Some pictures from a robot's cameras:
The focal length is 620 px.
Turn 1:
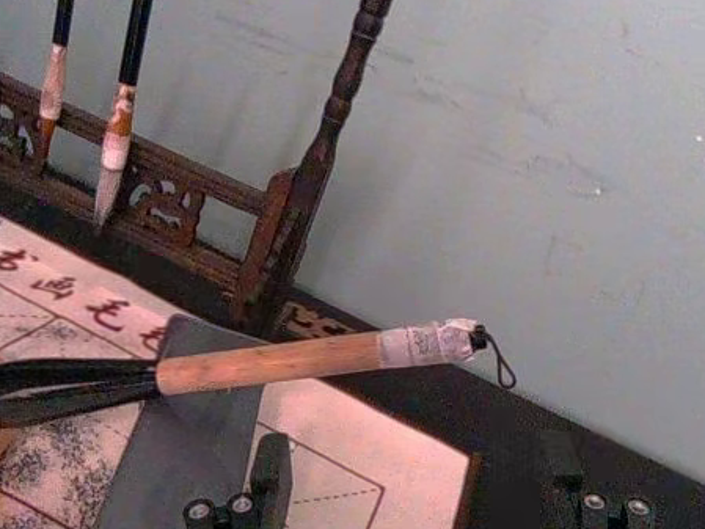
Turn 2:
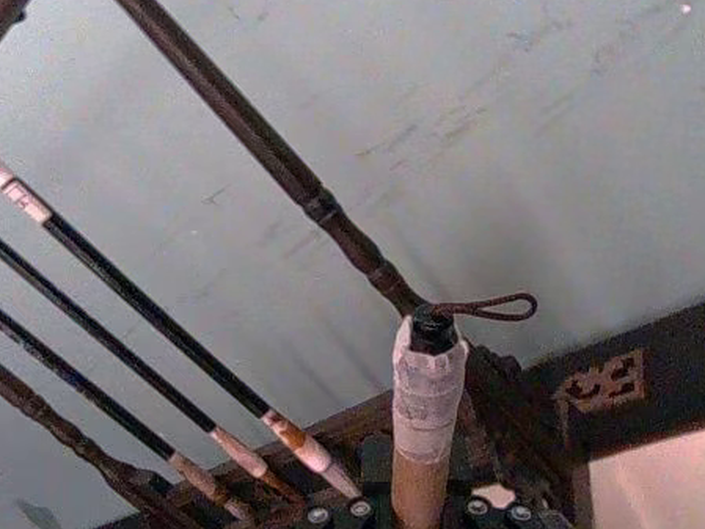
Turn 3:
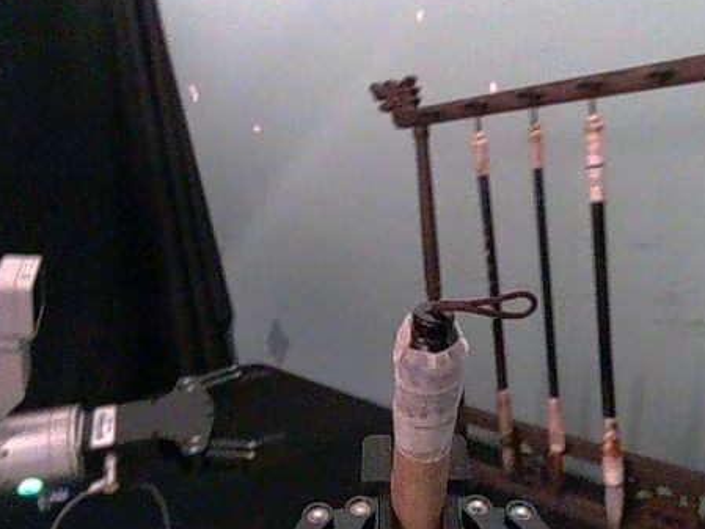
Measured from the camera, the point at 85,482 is 486 mm away.
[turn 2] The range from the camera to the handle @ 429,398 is 128 mm.
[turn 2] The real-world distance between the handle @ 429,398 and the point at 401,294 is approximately 135 mm.
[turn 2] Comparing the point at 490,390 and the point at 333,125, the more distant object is the point at 333,125.
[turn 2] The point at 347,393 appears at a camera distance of 500 mm.
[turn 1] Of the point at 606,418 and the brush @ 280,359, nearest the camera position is the brush @ 280,359.
